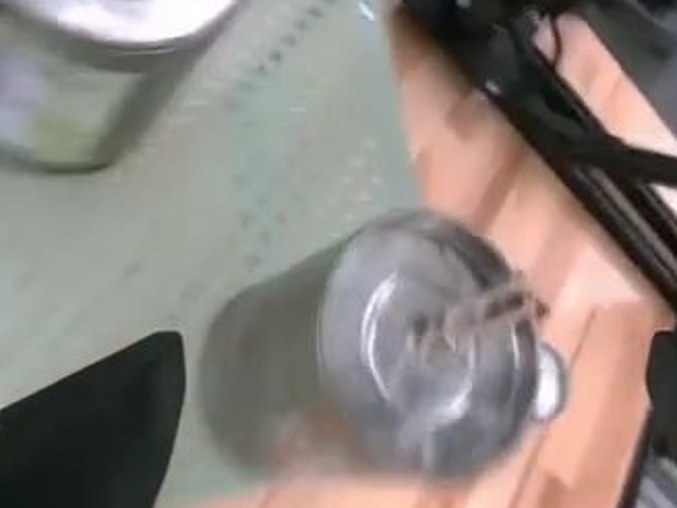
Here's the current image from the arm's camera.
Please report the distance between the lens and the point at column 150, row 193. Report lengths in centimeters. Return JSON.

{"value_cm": 26.5}

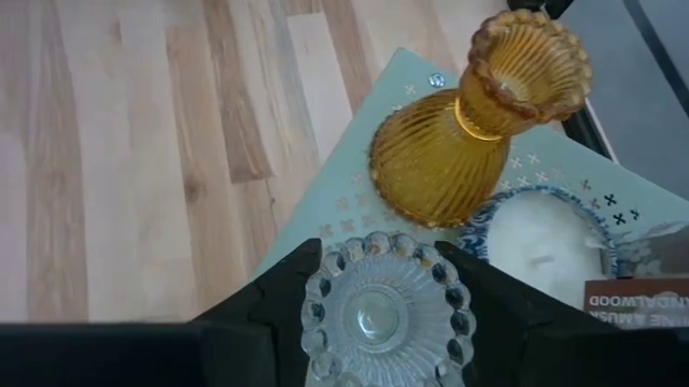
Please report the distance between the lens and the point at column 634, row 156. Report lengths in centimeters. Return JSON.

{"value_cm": 131.9}

